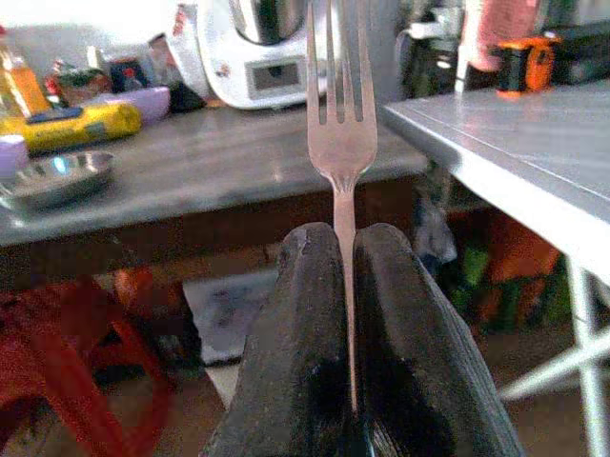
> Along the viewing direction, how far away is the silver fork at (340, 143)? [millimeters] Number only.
127
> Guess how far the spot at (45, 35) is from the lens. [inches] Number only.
37.3
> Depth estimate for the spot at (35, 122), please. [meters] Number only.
0.720
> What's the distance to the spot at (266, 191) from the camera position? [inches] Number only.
17.0
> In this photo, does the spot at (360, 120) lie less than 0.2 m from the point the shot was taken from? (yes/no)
yes
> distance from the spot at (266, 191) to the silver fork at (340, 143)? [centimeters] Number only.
31.1
